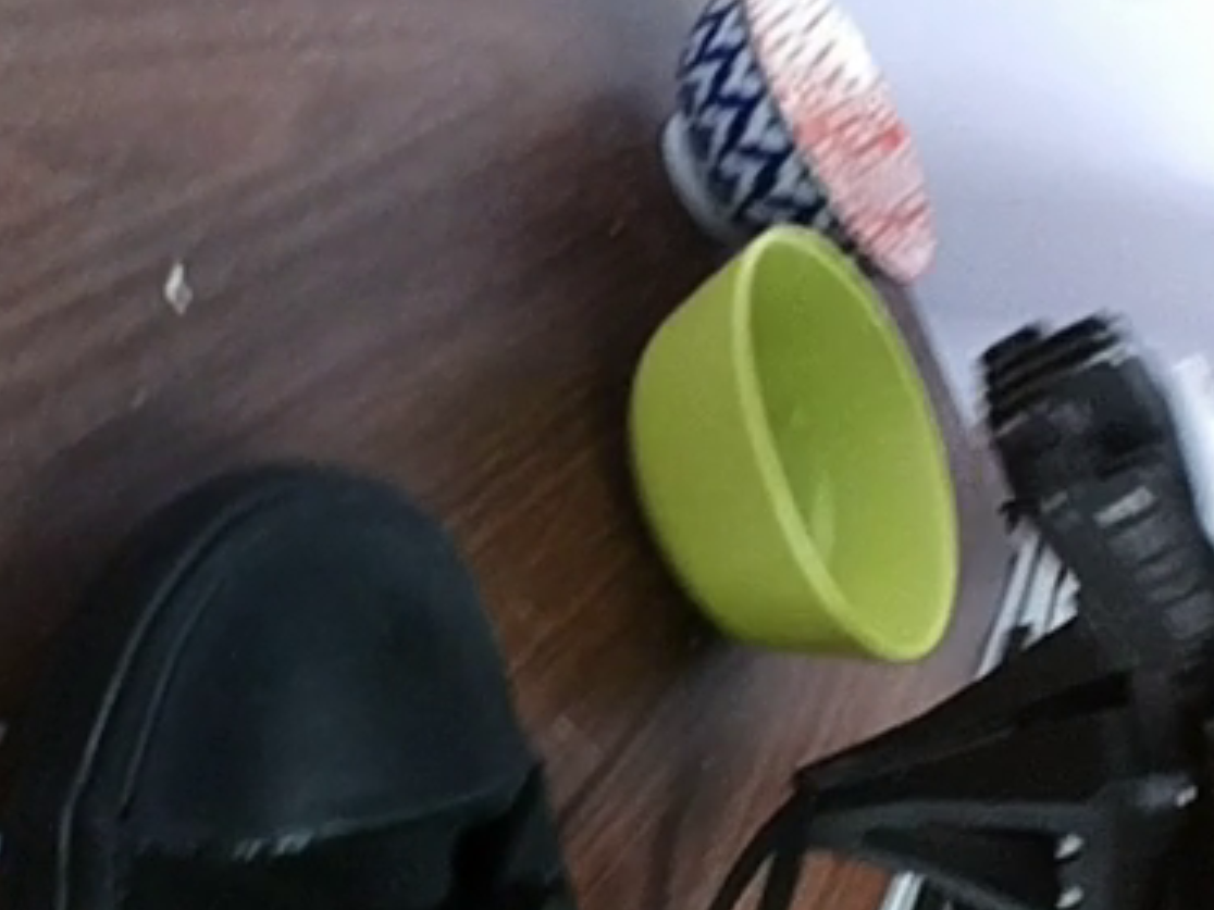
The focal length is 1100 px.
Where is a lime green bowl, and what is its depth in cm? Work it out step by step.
Position in the image: (762, 500)
Edge pixels: (728, 264), (847, 651)
Apparent size = sqrt((847 - 728)**2 + (651 - 264)**2) = 405 px
Real size ~ 9.1 cm
Distance from the camera = focal length * real size / apparent size = 1100 * 9.1 / 405 = 24.7 cm
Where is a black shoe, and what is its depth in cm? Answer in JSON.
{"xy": [285, 875], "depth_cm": 13.5}
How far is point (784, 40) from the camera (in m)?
0.348
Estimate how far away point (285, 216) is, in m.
0.209
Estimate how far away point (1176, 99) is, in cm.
44.3
